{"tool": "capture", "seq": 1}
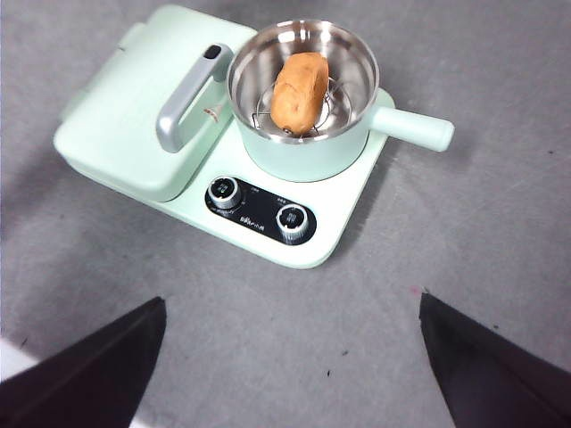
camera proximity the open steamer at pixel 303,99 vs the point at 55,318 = open steamer at pixel 303,99
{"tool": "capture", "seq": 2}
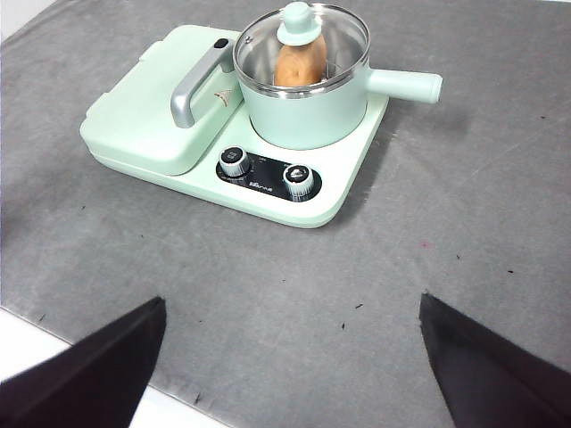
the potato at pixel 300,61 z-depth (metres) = 0.45
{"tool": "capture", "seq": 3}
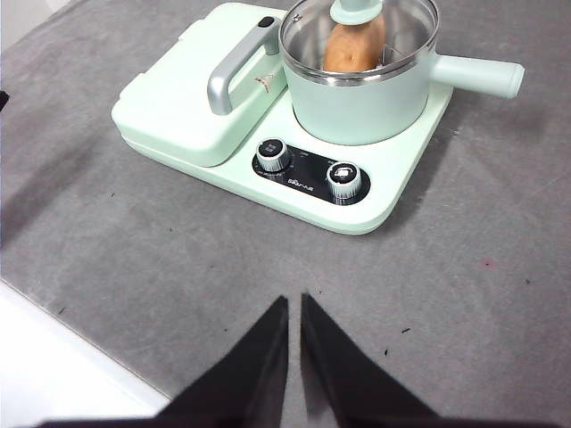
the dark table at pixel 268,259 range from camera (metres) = 0.44
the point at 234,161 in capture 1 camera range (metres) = 0.48
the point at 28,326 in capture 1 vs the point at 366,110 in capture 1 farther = point at 28,326 in capture 1
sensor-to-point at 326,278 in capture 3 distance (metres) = 0.41
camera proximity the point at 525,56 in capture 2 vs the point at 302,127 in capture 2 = point at 302,127 in capture 2
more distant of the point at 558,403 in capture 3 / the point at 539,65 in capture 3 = point at 539,65 in capture 3
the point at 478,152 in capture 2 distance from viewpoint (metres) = 0.52
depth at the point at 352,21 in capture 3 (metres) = 0.37
